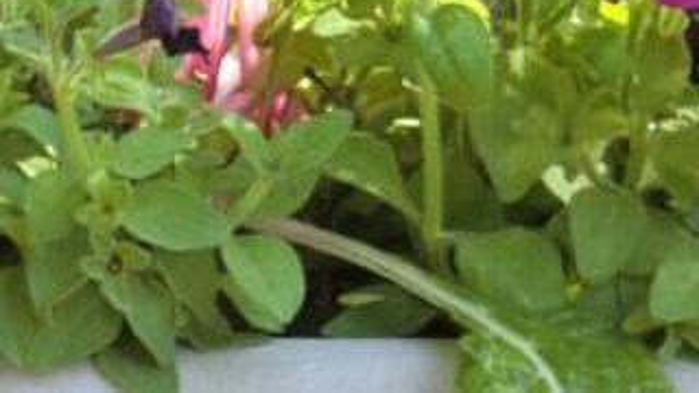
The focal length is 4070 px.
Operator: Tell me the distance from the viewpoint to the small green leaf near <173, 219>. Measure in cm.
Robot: about 110.5cm
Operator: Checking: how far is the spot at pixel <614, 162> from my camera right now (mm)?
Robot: about 1188mm
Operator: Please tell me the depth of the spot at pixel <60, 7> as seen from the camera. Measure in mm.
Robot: about 1109mm
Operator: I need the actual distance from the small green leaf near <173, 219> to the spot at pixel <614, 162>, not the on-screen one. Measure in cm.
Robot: about 15.9cm
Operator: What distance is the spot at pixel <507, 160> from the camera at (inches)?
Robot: about 45.0in
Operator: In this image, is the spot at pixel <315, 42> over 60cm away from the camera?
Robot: yes
